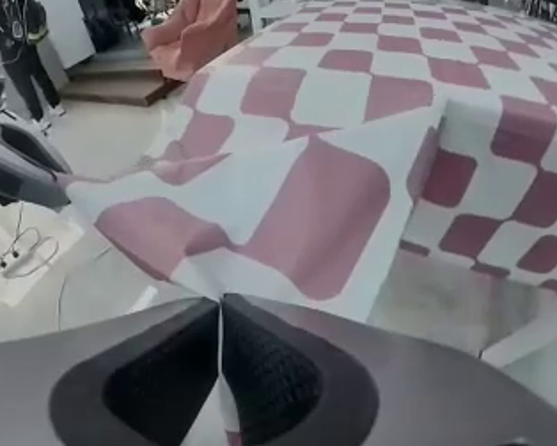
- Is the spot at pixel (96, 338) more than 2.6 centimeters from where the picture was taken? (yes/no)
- Yes
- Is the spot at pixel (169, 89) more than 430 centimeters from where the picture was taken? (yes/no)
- No
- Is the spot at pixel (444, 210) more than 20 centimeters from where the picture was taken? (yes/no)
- Yes
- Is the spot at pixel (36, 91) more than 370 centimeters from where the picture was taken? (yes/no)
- No
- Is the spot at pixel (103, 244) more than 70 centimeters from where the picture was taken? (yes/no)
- Yes
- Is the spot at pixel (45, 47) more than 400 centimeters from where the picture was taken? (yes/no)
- No
